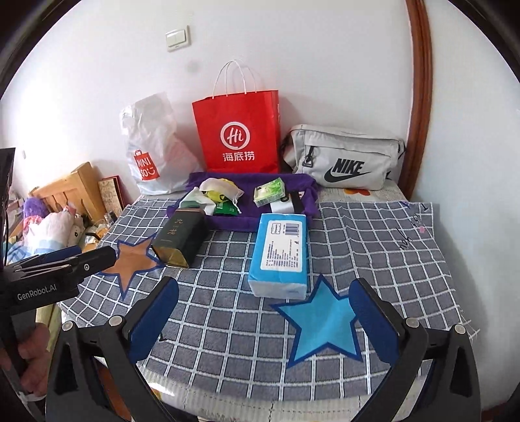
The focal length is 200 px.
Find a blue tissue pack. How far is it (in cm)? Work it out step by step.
Location: (279, 264)
Edges: (253, 255), (307, 257)
Apparent size = √((307 - 253)² + (257 - 255)²) = 54 px
Real size ≈ 8.7 cm
Depth = focal length × real size / apparent size = 200 × 8.7 / 54 = 32.2 cm
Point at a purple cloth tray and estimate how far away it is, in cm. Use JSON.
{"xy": [246, 221], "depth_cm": 42.4}
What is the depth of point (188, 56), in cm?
45.2
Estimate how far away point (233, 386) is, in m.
0.205
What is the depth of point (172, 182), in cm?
56.5
